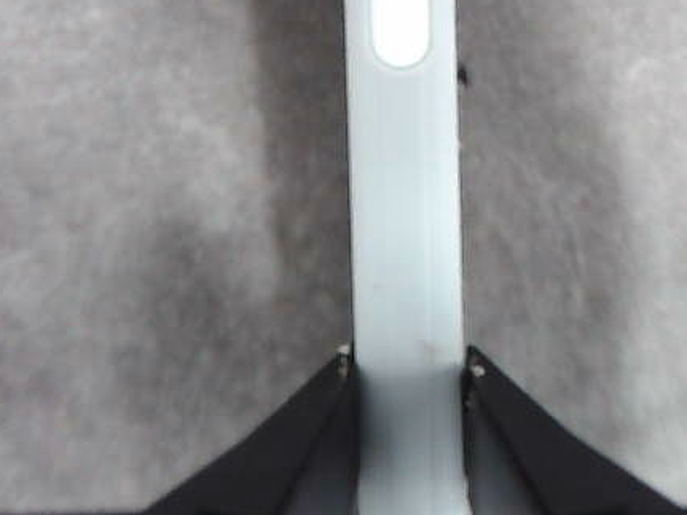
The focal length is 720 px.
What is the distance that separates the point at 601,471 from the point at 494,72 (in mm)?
81

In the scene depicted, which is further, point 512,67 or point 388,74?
point 512,67

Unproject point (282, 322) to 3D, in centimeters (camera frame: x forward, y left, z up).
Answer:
(14.4, 1.2, -1.3)

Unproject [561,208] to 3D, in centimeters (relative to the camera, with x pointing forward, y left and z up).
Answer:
(13.8, -4.3, 1.0)

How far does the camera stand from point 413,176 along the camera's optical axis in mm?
115

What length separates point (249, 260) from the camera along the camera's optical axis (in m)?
0.145

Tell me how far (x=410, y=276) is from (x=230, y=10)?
0.069 meters

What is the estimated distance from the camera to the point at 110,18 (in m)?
0.147

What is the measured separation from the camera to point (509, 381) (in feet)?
0.372

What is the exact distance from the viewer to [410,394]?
117 millimetres

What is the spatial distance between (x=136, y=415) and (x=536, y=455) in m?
0.084

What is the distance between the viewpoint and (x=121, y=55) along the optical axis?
0.147 m

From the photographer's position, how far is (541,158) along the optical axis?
0.138m

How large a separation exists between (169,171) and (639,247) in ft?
0.307

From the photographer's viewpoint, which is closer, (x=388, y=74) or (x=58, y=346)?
(x=388, y=74)

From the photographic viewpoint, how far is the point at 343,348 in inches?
5.26

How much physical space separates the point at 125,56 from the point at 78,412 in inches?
2.74

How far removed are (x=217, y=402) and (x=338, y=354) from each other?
3.0cm

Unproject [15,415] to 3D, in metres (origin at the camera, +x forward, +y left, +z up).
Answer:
(0.146, 0.062, -0.030)

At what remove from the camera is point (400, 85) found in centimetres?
11.4

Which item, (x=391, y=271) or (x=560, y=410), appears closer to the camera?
(x=391, y=271)
